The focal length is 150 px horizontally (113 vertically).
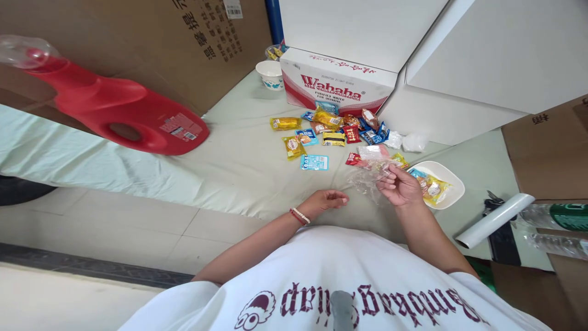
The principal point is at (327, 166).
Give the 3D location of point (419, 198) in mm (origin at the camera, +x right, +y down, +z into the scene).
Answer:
(186, 87, 295)

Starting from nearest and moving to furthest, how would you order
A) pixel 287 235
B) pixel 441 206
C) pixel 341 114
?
pixel 287 235, pixel 441 206, pixel 341 114

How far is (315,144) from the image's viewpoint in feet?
1.671

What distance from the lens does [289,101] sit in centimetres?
56.4

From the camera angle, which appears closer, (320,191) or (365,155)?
(320,191)

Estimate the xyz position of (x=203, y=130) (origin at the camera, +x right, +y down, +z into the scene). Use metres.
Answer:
(-0.378, -0.143, 0.441)

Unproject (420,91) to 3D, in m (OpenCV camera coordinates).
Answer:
(0.237, -0.252, 0.372)

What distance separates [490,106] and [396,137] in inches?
9.63

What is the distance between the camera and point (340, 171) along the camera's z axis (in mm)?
466

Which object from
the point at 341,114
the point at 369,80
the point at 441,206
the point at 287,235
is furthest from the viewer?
the point at 341,114

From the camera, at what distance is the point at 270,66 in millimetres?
557

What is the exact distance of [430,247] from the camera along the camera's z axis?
11.13 inches

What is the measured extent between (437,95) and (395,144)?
21.2 centimetres

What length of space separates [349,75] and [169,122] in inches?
18.90

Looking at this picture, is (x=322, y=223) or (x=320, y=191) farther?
(x=322, y=223)

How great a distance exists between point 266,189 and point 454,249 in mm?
471

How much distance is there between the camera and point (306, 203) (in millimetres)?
341

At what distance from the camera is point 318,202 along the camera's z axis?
0.345 m

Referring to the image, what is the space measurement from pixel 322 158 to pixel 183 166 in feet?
1.343

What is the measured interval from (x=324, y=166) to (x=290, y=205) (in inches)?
7.29

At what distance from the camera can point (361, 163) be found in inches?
18.67

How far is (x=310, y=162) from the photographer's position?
0.469m
